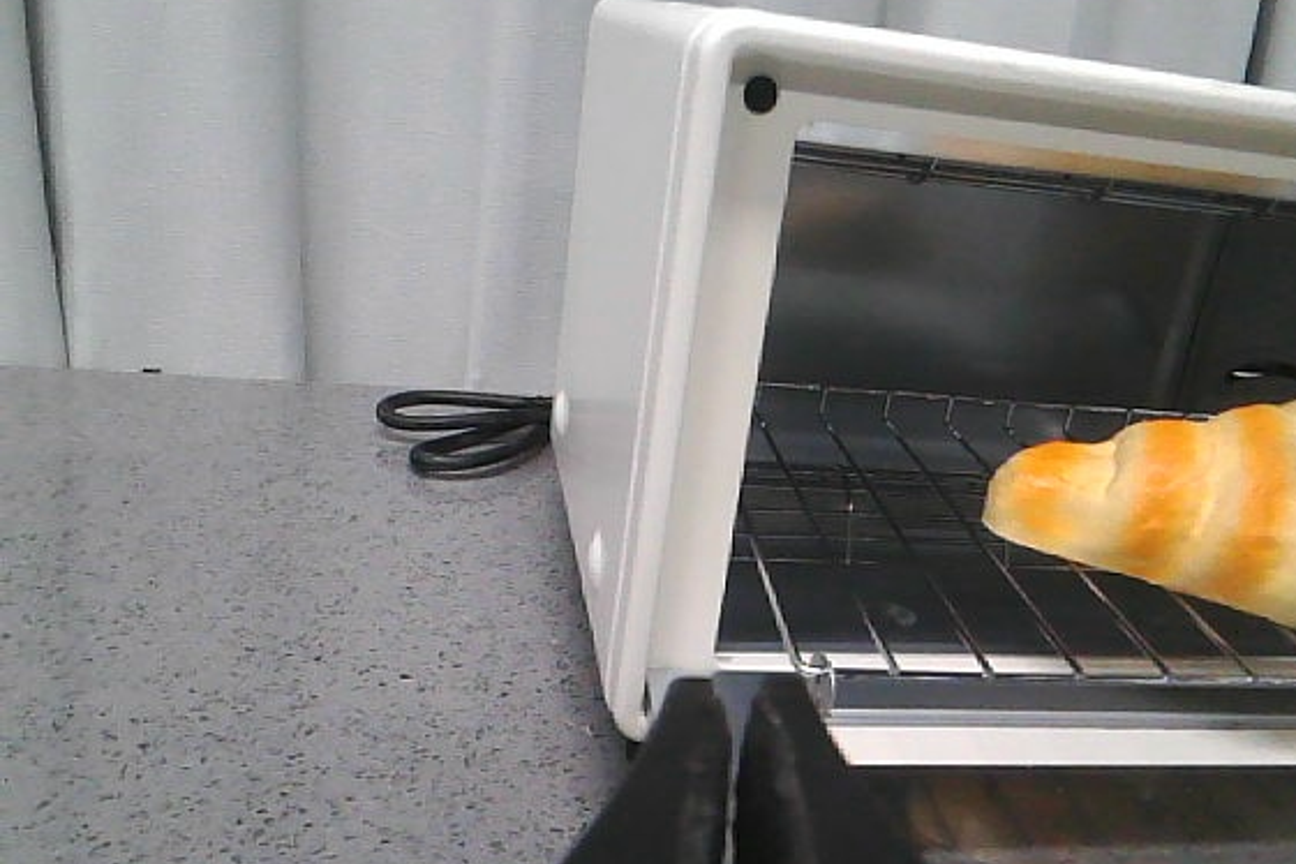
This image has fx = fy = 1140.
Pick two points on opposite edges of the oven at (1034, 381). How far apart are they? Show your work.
True size ≈ 16.6 cm
Opposite edges: (998, 763), (1065, 61)
Size in pixels = √((1065 - 998)² + (763 - 61)²) = 705 px
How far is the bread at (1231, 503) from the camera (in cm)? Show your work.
True size ≈ 5.2 cm
Opposite edges: (1231, 412), (1231, 604)
Size in pixels = 604 - 412 = 192 px
Distance = focal length × true size / size in pixels = 1140 × 5.2 / 192 = 30.9 cm
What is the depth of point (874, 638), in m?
0.307
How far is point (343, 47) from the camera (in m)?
0.547
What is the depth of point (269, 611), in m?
0.378
